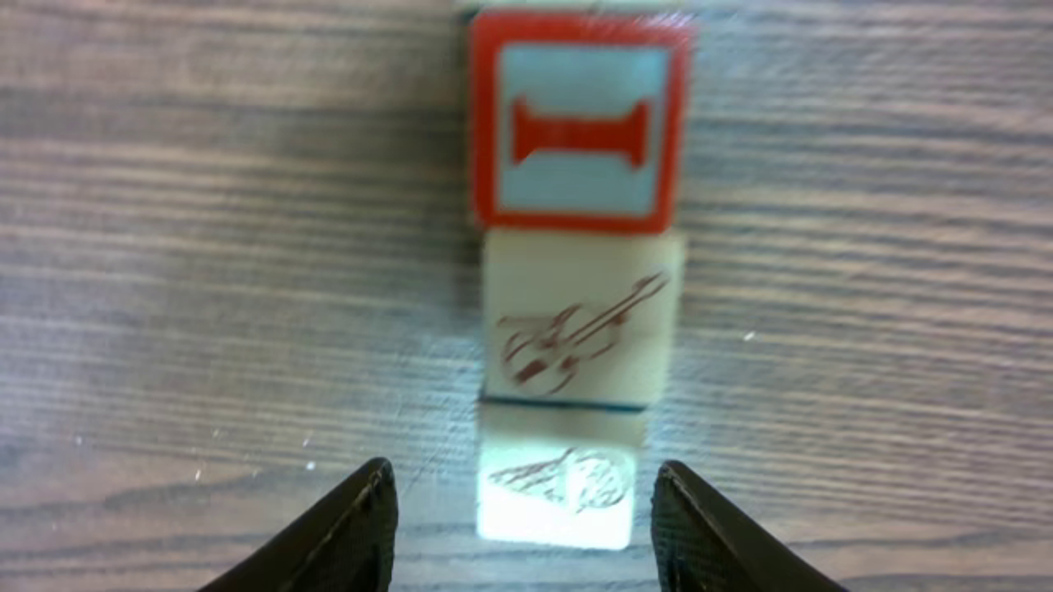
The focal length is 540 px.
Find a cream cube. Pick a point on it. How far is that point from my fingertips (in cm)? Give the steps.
Where the fingertips would meet: at (520, 489), depth: about 9.5 cm
Cream cube: at (556, 453), depth: about 9.4 cm
Ahead = object depth - fingertip depth = 9.4 - 9.5 = -0.1 cm
Right of the fingertips: about 0.6 cm
Down from the fingertips: about -0.7 cm
Total distance = sqrt(ahead^2 + right^2 + down^2) = sqrt((-0.1)^2 + 0.6^2 + (-0.7)^2) = 0.9 cm
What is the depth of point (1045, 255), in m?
0.10
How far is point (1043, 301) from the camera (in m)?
0.11
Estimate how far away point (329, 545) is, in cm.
6.5
